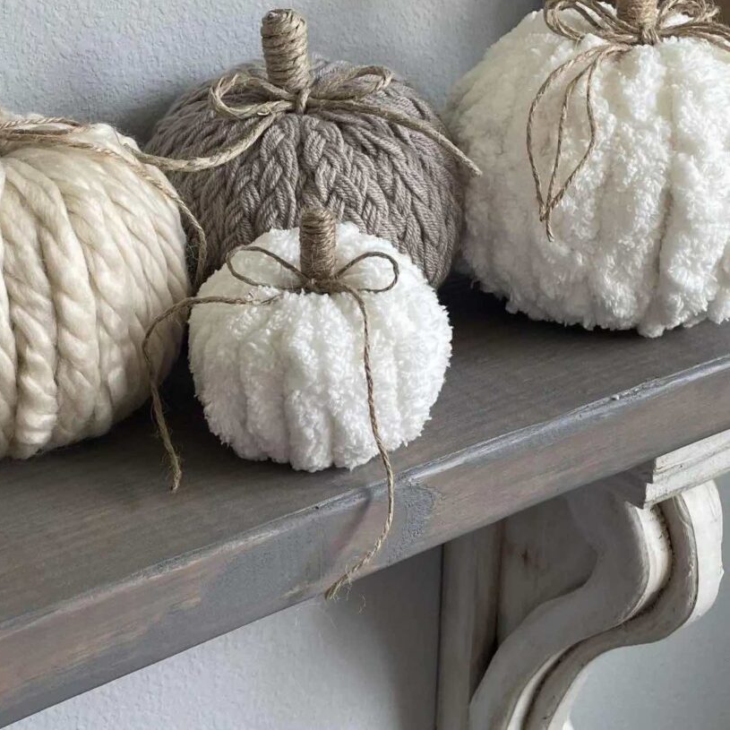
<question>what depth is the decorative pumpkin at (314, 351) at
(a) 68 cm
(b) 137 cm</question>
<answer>(a)</answer>
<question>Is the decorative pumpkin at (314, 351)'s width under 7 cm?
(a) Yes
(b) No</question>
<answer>(b)</answer>
